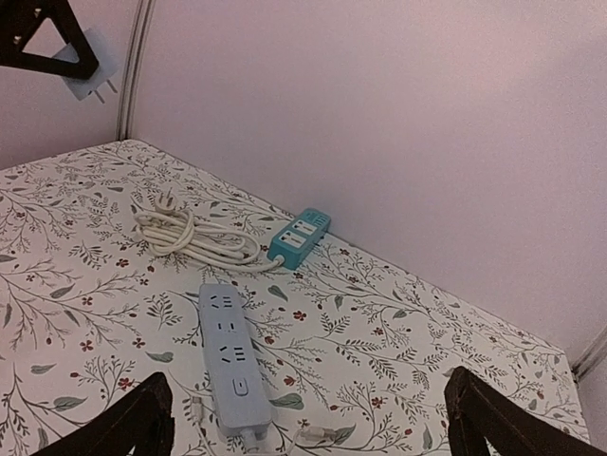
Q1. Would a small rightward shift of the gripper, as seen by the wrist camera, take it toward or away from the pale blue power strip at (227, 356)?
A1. Away from.

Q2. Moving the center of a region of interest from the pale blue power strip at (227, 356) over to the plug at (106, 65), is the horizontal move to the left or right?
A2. Left.

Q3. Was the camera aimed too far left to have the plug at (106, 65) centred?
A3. No.

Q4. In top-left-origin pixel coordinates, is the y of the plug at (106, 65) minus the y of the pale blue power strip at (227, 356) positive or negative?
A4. Negative.

